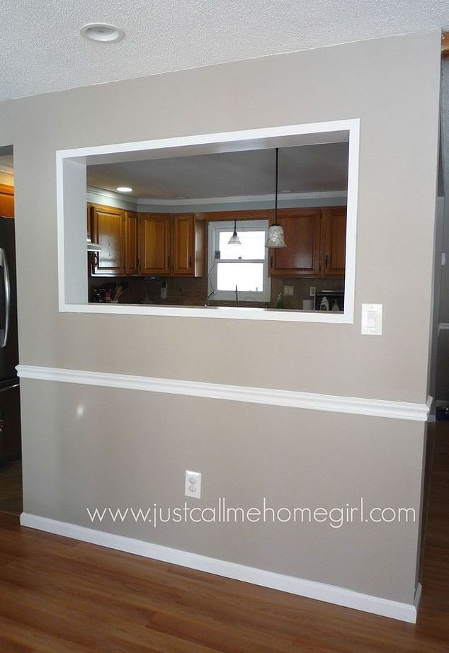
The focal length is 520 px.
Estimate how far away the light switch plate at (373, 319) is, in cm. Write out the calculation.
Edges: (371, 303), (371, 335)
Physical size ≈ 13.2 cm
Size in the image = 335 - 303 = 32 px
Distance = focal length × physical size / size in the image = 520 × 13.2 / 32 = 214.5 cm
